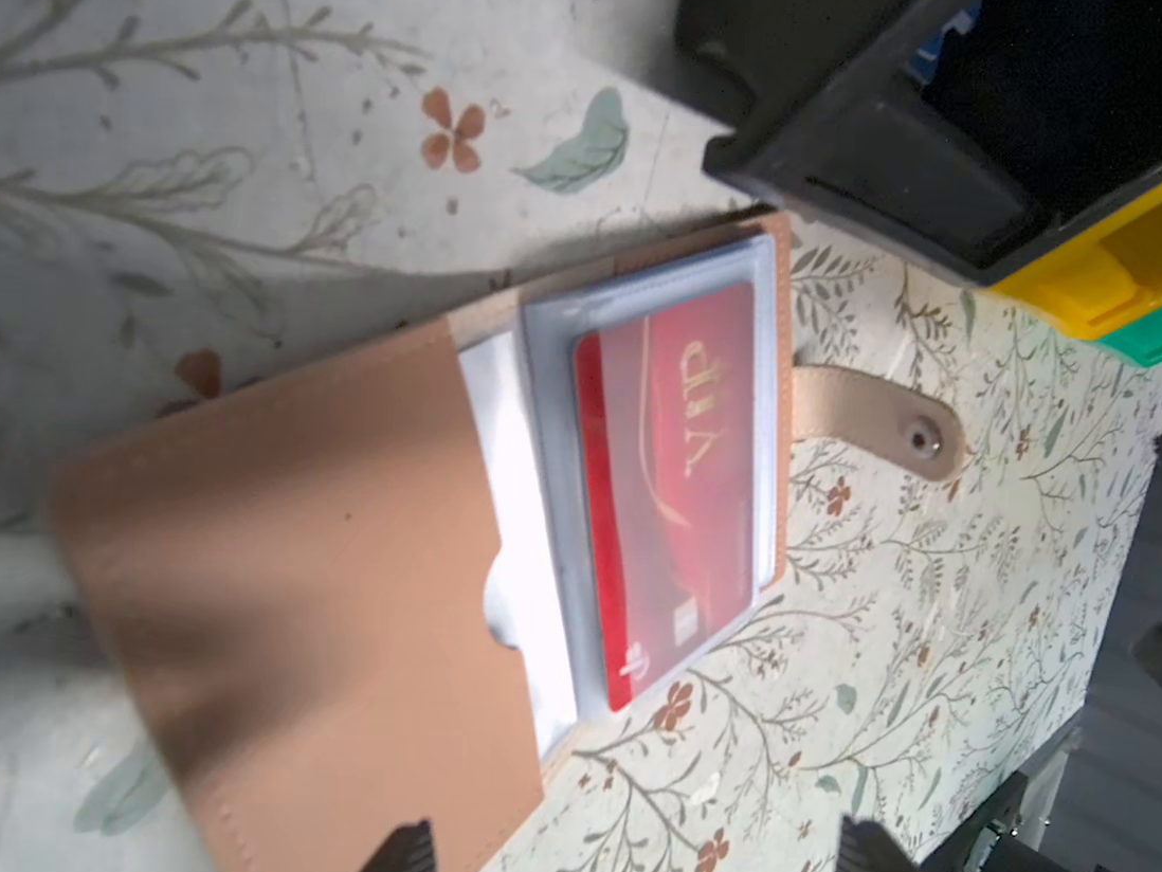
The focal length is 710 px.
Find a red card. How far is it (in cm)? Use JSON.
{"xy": [664, 374], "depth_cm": 15.0}
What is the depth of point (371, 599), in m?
0.117
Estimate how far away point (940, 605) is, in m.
0.340
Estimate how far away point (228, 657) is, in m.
0.103
